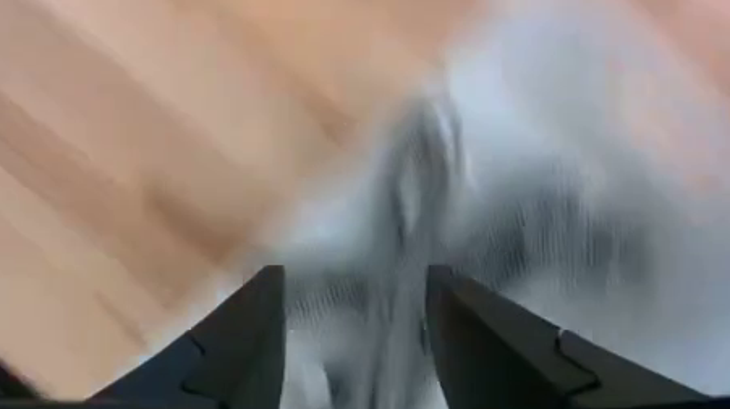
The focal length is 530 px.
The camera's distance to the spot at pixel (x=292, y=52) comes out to 22.0 cm.
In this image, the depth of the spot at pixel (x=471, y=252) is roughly 23.4 cm.
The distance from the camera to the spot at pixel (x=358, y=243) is 23.0 cm.
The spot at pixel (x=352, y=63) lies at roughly 22.3 cm from the camera.
